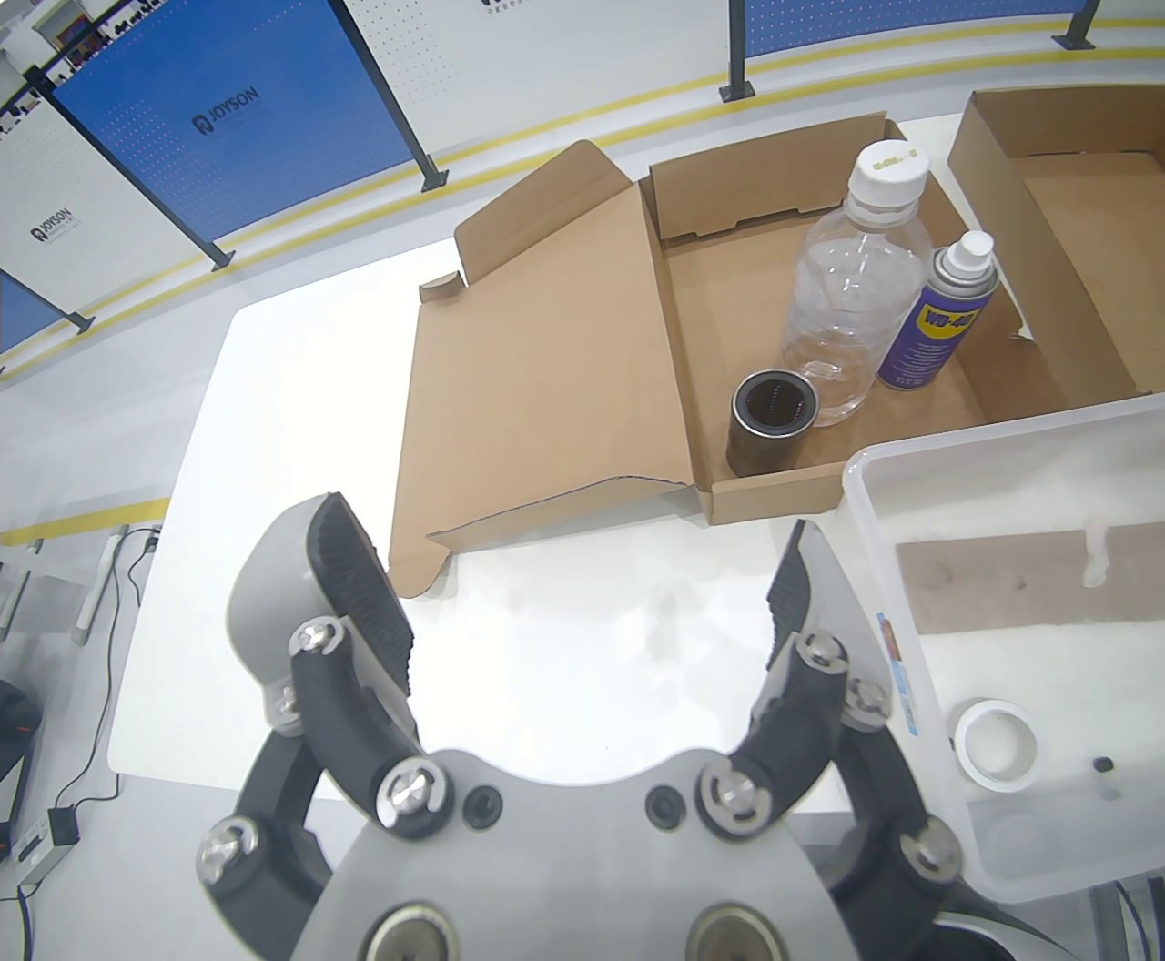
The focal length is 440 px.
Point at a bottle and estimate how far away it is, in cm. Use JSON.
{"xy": [850, 309], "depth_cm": 21.9}
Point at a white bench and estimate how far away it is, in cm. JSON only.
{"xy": [546, 638], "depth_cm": 32.4}
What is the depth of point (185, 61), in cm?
166.4
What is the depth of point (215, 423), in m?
0.534
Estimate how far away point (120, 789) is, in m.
1.202
